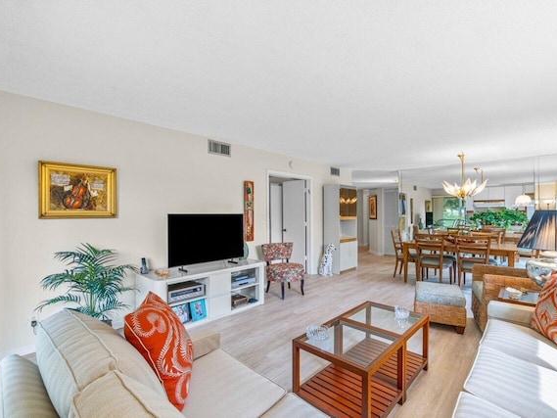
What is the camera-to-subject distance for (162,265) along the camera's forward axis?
3.53m

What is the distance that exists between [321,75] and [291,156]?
298 cm

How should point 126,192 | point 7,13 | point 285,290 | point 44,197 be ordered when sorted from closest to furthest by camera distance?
point 7,13, point 44,197, point 126,192, point 285,290

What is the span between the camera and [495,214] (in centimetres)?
590

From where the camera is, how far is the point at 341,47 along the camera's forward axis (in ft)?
5.94

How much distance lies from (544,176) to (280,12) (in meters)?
6.47

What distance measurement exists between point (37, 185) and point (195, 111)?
1.64 m

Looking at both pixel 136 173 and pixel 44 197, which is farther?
pixel 136 173

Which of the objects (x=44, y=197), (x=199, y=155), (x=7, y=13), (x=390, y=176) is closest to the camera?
(x=7, y=13)

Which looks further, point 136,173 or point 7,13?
point 136,173

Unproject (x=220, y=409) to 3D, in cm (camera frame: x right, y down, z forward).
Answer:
(-26, 91, 127)

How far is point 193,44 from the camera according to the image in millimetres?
1816

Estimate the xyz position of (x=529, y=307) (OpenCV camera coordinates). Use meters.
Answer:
(2.03, 0.80, 2.20)

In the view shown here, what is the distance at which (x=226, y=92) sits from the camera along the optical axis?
2516 mm

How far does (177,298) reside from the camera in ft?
10.6

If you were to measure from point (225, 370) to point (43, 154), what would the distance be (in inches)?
106

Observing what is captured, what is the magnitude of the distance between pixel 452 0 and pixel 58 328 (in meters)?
2.38

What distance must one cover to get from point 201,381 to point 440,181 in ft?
22.6

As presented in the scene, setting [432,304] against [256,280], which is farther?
[256,280]

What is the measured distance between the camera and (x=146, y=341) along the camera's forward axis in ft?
4.18

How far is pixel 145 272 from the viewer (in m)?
3.24

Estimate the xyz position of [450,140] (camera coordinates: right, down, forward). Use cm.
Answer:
(253, -100, 401)

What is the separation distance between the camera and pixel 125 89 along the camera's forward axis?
98.3 inches
